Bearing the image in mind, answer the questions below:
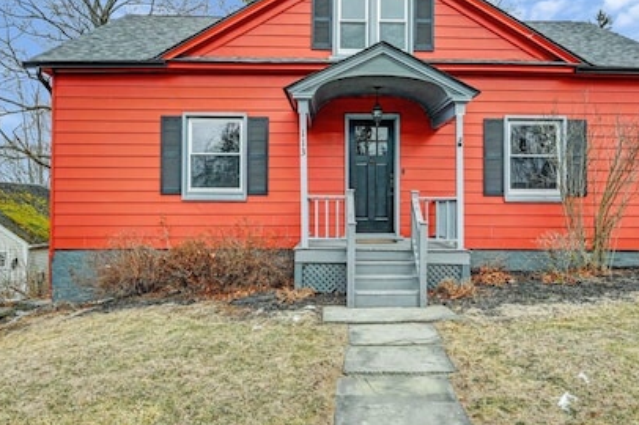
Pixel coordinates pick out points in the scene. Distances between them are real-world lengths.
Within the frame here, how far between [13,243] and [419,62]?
16.5 meters

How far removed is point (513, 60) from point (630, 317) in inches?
211

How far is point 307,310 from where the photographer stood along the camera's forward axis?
21.5 feet

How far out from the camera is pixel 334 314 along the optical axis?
20.8ft

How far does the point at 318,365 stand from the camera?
4.56 m

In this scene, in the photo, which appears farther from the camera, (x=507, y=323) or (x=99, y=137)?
(x=99, y=137)

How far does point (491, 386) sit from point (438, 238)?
4.71 m

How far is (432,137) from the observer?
9.32 metres

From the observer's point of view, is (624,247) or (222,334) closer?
(222,334)

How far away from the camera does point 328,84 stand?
26.1 feet

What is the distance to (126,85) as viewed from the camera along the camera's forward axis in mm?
9265

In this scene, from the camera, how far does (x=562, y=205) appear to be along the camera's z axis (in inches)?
342

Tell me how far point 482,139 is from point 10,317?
29.8 feet

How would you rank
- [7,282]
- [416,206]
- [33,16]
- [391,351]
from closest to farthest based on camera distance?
1. [391,351]
2. [416,206]
3. [7,282]
4. [33,16]

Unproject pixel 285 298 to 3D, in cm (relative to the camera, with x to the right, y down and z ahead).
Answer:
(-47, 124, 705)

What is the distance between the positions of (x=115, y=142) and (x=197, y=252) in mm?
2956

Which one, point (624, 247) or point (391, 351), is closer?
point (391, 351)

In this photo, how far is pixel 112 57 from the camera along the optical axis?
9202mm

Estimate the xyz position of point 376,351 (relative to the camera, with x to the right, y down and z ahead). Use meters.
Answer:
(0.59, 1.42, 4.93)

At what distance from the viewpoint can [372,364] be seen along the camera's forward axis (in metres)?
4.58

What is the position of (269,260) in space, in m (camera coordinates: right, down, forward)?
(-0.80, 0.80, 8.12)

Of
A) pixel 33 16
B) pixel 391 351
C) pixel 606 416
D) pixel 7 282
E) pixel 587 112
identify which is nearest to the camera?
pixel 606 416

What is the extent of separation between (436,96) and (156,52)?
529 cm
